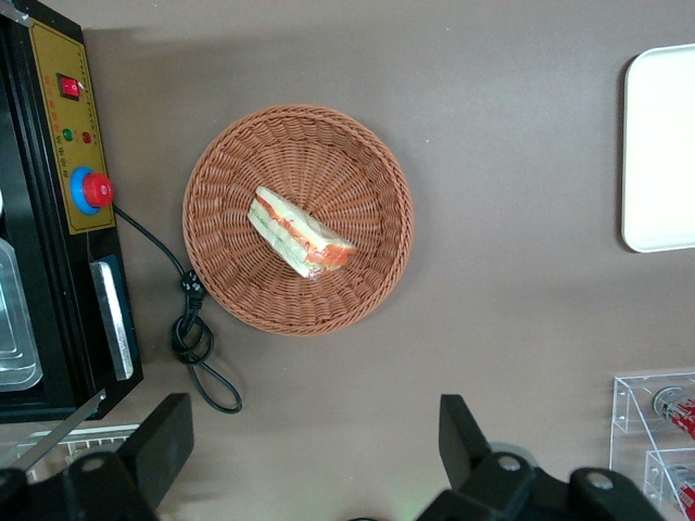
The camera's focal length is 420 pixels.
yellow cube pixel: yellow cube not visible
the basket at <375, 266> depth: 57.3 cm
